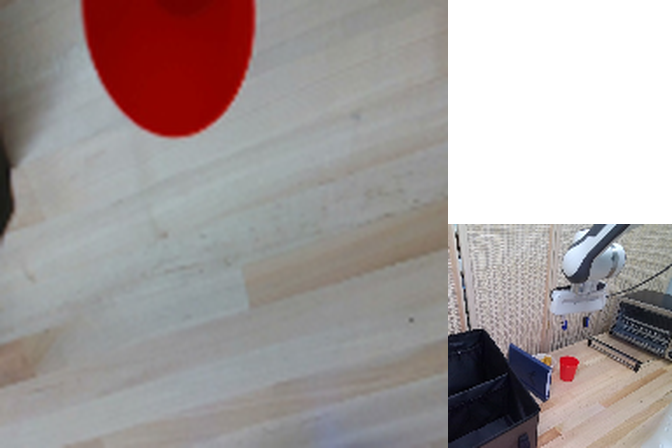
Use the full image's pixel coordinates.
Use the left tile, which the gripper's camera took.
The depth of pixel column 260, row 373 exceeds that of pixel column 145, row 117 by 7.3 in.
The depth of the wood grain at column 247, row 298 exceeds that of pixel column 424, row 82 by 2.9 in.
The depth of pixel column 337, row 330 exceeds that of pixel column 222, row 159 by 2.7 in.
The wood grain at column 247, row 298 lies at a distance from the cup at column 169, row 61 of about 7.0 in.
